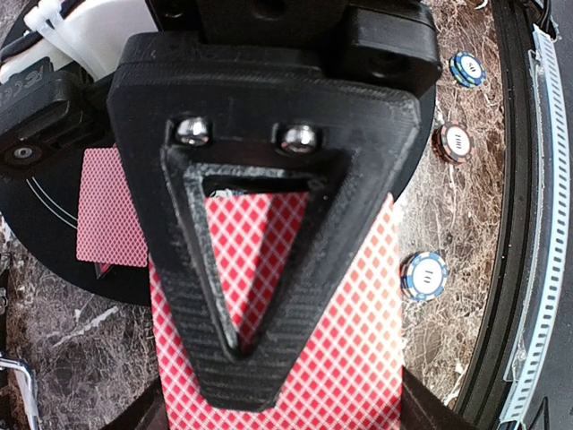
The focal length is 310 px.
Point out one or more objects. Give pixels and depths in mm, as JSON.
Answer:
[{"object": "red-backed cards", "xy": [348, 348], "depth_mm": 70}]

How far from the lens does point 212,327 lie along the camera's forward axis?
6.1cm

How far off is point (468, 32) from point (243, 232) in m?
0.370

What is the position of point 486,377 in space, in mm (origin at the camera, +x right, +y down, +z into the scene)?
(211, 163, 232)

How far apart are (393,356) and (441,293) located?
0.202m

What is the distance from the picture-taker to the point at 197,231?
0.065 m

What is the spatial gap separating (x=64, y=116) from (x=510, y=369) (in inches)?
15.70

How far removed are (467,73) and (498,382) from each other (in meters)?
0.322

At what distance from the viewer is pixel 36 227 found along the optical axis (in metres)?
0.212

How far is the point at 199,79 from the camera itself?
52mm

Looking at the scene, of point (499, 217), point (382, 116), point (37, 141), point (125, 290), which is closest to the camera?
point (382, 116)

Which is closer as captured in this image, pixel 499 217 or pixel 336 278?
pixel 336 278

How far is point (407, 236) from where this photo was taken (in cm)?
23.7

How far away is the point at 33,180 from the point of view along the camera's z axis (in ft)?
0.707

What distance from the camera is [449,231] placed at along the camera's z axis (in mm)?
241

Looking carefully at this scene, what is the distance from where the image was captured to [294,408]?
68mm

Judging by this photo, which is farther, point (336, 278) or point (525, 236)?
point (525, 236)

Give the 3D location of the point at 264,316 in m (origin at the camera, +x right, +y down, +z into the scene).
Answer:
(-0.003, 0.022, 0.065)
